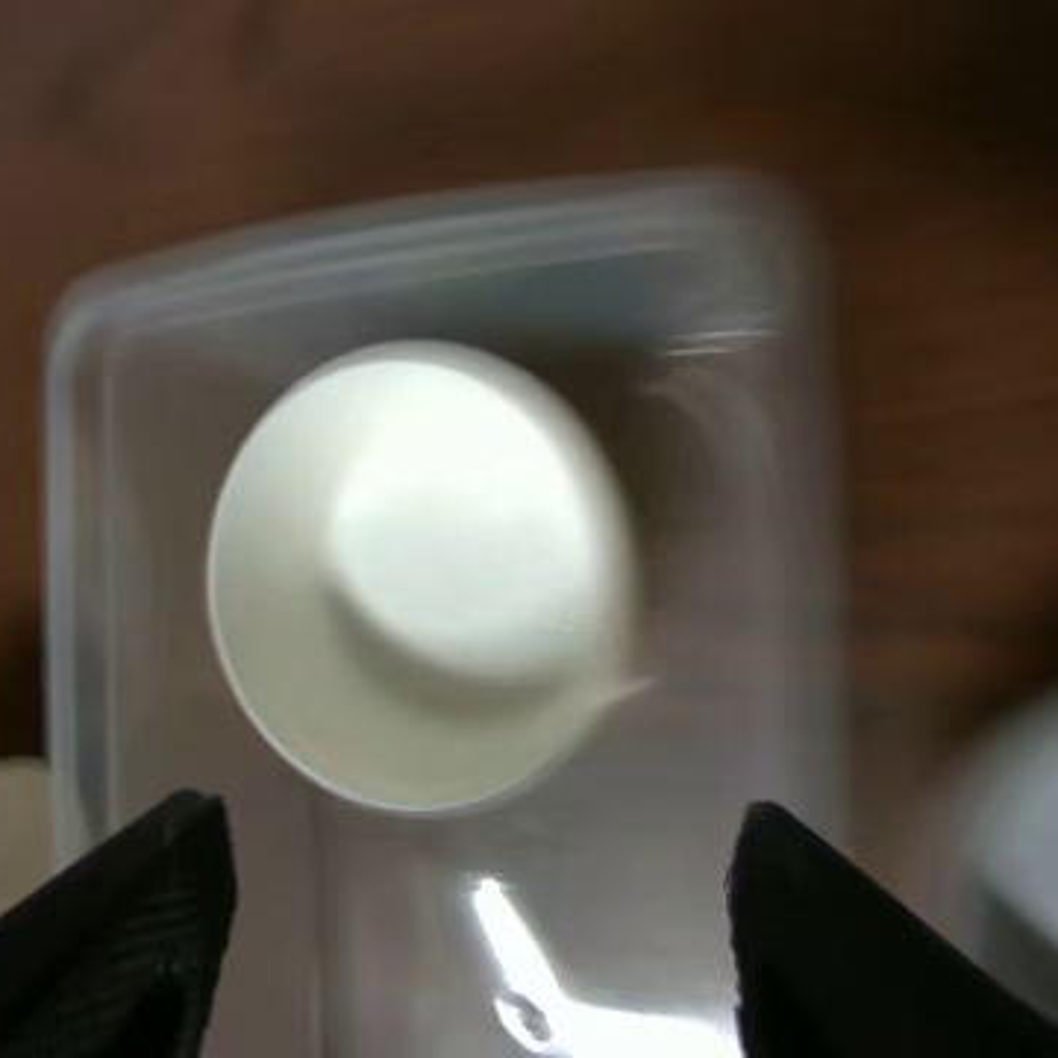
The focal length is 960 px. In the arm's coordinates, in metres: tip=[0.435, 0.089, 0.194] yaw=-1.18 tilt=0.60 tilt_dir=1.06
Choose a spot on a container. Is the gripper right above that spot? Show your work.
Container: pixel (509, 927)
Spot straight below the gripper: (742, 661)
Gap right in the image ≈ -0.074 m
Gap up in the image ≈ -0.092 m
Image right, in the arm's axes = (cos(yaw), sin(yaw)) = (cos(-1.18), sin(-1.18)) = (0.381, -0.925)
Image up, in the arm's axes = (-sin(yaw), cos(yaw)) = (0.925, 0.381)
Move = gap right · image right + gap up · image up = -0.074 · (0.381, -0.925) + (-0.092) · (0.925, 0.381) = (-0.113, 0.033) m
Goal = tip + move = (0.435, 0.089) + (-0.113, 0.033) = (0.322, 0.122) m
Length of the move = √((-0.113)² + 0.033²) = 0.118 m
Lined up (within 0.02 m)? 0.118 ≥ 0.02, so no
